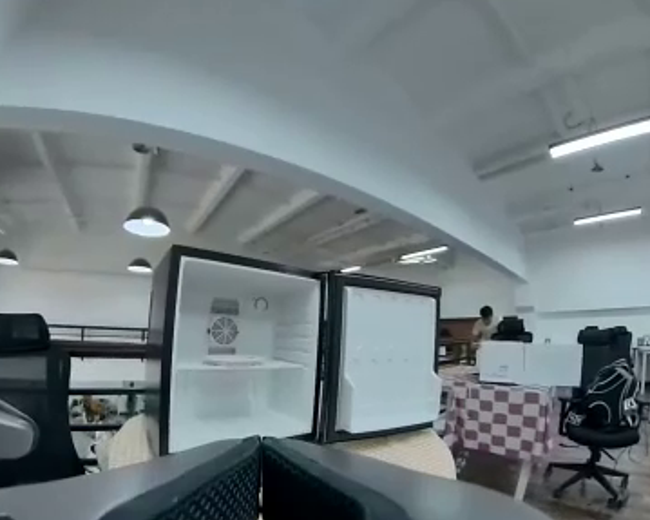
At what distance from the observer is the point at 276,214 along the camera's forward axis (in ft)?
15.441

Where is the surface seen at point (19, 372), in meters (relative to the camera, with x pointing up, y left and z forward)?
(-0.386, 1.140, 0.575)

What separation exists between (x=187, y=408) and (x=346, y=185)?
6.224 ft

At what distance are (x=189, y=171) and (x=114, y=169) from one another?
104.4 cm

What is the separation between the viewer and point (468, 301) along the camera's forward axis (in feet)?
17.685

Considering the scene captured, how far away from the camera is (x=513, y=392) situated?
1384 mm

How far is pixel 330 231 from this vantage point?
5.207 meters

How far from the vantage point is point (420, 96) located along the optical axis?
9.321ft

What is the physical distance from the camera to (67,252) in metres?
3.657

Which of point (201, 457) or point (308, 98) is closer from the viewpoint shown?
point (201, 457)

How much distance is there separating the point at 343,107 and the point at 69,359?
2.602 m

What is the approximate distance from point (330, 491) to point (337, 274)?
26.84 inches

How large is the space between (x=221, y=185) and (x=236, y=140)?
95.21 inches

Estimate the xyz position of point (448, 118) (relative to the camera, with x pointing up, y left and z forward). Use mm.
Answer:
(1685, -1493, 3149)

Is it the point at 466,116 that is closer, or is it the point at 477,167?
the point at 466,116

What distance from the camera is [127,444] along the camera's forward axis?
0.478 m

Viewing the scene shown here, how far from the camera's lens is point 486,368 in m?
1.595

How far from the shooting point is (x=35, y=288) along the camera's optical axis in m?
3.176

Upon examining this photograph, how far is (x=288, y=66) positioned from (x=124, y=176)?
2.799m

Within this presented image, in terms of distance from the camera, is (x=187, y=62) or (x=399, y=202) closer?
(x=187, y=62)

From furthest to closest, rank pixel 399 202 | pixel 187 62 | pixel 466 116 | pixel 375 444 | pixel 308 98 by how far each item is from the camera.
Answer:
pixel 466 116, pixel 399 202, pixel 308 98, pixel 187 62, pixel 375 444

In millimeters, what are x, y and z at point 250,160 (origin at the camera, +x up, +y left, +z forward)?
(659, 460, 1721)

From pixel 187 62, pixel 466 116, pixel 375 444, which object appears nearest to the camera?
pixel 375 444
